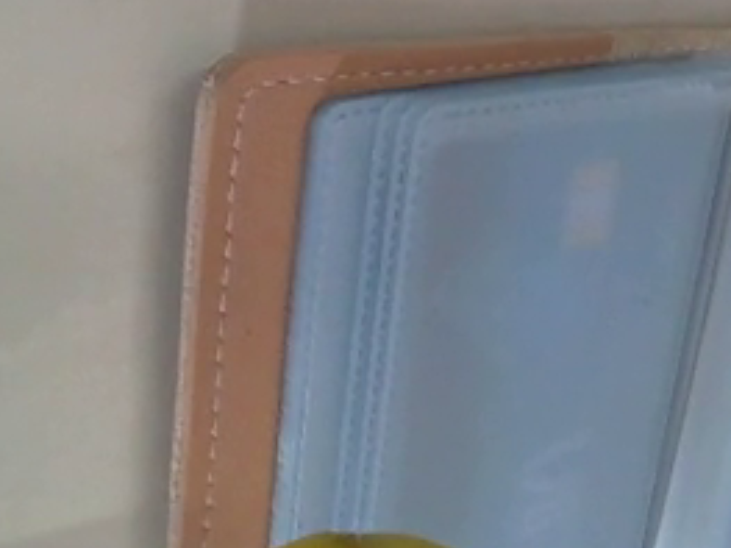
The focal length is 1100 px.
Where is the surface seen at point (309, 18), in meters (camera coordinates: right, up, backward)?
(-0.006, 0.027, -0.112)

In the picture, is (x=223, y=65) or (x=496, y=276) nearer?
(x=223, y=65)

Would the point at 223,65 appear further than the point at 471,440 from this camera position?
No

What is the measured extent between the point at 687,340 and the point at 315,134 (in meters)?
0.07

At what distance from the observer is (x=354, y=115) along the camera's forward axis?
110 mm

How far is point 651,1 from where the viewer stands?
14.2 centimetres

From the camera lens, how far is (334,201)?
0.370 feet

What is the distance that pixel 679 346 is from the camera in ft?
0.52

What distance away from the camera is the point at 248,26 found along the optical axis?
108 millimetres

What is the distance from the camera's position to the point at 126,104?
10.3 cm

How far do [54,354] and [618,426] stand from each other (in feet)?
0.27

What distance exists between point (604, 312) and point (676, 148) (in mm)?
23

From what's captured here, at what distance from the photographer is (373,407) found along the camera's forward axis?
126 millimetres

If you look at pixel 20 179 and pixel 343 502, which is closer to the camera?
pixel 20 179

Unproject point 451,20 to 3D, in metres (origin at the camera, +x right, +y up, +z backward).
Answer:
(0.010, 0.029, -0.123)

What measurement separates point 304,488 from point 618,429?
0.05 meters

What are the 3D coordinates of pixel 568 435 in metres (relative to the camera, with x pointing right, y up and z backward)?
(0.027, -0.021, -0.150)

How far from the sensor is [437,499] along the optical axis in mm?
139

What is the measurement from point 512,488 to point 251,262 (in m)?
0.06

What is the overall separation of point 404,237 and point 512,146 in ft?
0.05

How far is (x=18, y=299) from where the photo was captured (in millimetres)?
105
